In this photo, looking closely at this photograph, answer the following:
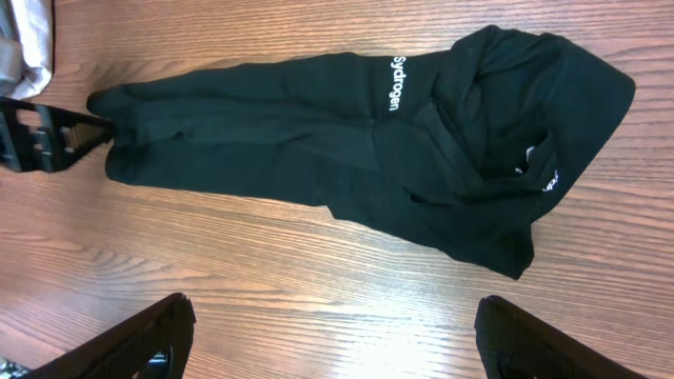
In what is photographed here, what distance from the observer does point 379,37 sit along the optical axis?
0.36 meters

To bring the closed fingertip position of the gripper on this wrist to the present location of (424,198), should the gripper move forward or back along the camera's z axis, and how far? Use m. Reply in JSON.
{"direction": "forward", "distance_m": 0.217}

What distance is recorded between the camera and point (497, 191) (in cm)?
28.8

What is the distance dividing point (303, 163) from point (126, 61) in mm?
310

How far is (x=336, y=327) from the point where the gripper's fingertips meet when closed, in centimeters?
34.2

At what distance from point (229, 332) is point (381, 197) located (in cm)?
29.6

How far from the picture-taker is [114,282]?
53.7 centimetres

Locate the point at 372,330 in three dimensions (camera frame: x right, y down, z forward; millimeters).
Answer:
(45, 164, 394)

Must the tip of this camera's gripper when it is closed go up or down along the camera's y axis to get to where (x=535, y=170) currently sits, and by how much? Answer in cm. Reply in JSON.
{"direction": "up", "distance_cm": 5.0}

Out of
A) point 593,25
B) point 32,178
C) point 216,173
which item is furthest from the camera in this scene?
point 32,178

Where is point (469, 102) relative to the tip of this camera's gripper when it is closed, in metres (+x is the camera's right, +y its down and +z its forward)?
(0.114, -0.107, 0.192)

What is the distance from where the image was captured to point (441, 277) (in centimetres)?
36.1

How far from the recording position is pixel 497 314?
0.08 meters

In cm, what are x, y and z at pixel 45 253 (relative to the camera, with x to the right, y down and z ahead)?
(-50.1, 11.3, 58.8)

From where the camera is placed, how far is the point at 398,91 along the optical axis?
0.33 m

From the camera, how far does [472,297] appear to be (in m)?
0.35

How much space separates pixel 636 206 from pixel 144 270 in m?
0.60

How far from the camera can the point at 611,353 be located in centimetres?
31.4

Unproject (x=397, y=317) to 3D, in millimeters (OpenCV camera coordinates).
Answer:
(71, 145, 382)

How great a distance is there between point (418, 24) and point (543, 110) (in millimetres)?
145

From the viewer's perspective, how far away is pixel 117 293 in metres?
0.54

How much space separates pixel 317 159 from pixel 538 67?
22.5 centimetres

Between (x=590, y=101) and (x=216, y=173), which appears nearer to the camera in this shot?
(x=590, y=101)

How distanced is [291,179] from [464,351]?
10.49 inches

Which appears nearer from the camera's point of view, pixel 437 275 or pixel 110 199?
pixel 437 275

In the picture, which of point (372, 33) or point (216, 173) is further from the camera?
point (216, 173)

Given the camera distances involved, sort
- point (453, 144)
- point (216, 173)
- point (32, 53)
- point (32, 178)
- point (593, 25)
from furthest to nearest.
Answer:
point (32, 178) > point (32, 53) > point (216, 173) > point (593, 25) > point (453, 144)
